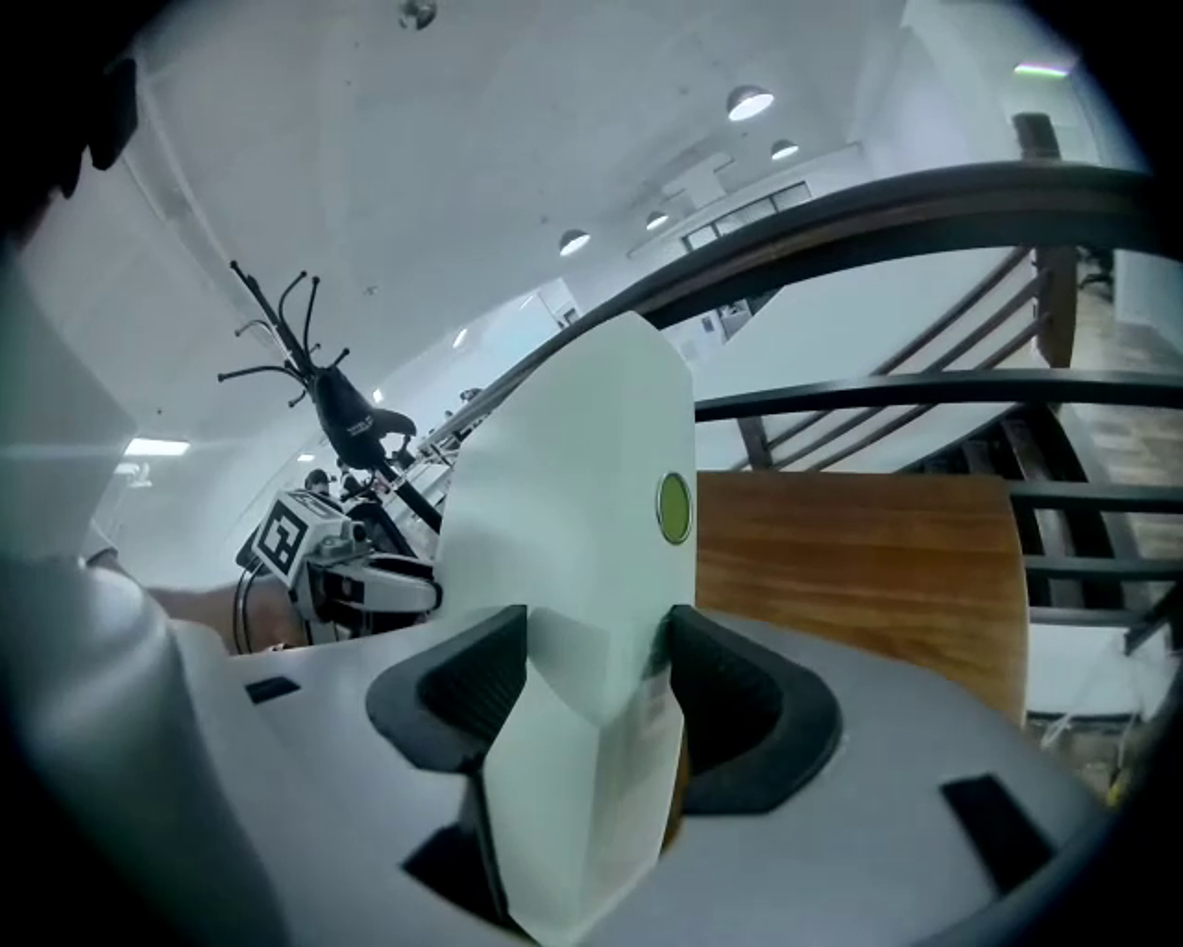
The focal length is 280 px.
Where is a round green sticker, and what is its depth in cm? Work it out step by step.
Position in the image: (675, 509)
Endpoints: (674, 472), (674, 544)
Size in pixels = 544 - 472 = 72 px
Physical size: about 2.6 cm
Depth = focal length * physical size / size in pixels = 280 * 2.6 / 72 = 10.1 cm
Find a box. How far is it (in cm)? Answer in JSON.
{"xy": [566, 479], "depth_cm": 10.5}
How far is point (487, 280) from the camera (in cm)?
375.5
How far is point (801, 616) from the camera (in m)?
0.196
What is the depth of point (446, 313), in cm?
370.3
